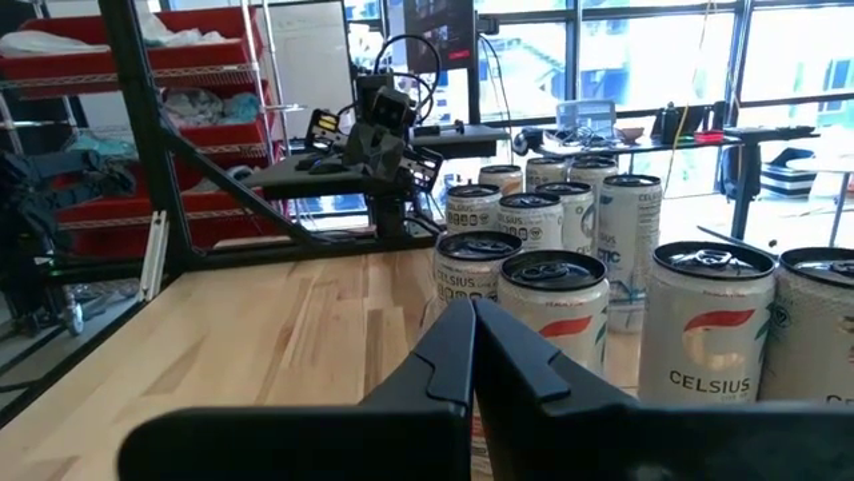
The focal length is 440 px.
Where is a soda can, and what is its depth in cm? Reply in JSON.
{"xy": [630, 194], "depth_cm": 40.6}
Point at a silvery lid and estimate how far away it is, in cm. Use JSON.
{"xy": [713, 261], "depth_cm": 21.7}
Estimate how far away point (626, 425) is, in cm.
3.7
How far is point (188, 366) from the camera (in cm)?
45.1
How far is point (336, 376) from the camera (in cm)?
42.1
